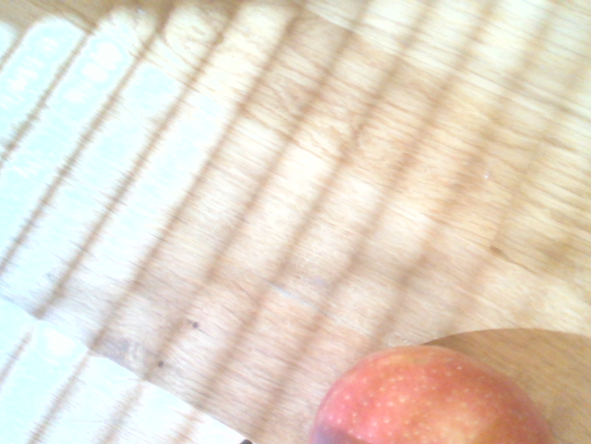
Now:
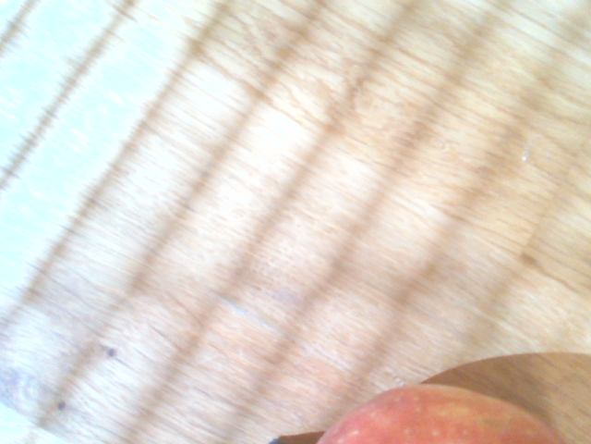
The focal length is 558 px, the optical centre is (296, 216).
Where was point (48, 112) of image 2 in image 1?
[141, 157]
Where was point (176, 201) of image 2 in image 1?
[235, 216]
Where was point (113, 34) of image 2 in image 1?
[183, 102]
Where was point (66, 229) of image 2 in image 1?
[159, 238]
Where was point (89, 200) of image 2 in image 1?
[173, 217]
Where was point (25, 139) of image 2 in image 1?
[125, 176]
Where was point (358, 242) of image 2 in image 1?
[369, 241]
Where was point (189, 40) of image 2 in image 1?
[237, 103]
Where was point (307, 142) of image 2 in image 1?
[326, 171]
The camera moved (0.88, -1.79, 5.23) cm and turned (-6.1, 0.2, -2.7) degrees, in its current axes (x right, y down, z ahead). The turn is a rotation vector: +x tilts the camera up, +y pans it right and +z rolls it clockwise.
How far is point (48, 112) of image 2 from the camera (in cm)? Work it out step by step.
Match in image 1: (141, 157)
Lens distortion: small
With the camera's turn undone = (141, 157) rotated by (6.1, -0.2, 2.7) degrees = (141, 88)
Disparity in x = 141 - 48 = 93 px
Pixels from centre = 141 - 296 = -155 px
Depth = (focal length × move right - pixels from centre × move ahead) / disparity = (558 × 0.88 - (-155) × 5.23) / 93 = (491.04 - (-810.65)) / 93 = 1301.69 / 93 = 14.0 cm
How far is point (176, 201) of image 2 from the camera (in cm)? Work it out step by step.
Match in image 1: (235, 216)
Lens distortion: small
With the camera's turn undone = (235, 216) rotated by (6.1, -0.2, 2.7) degrees = (234, 153)
Disparity in x = 234 - 176 = 58 px
Pixels from centre = 234 - 296 = -62 px
Depth = (focal length × move right - pixels from centre × move ahead) / disparity = (558 × 0.88 - (-62) × 5.23) / 58 = (491.04 - (-324.26)) / 58 = 815.3 / 58 = 14.1 cm
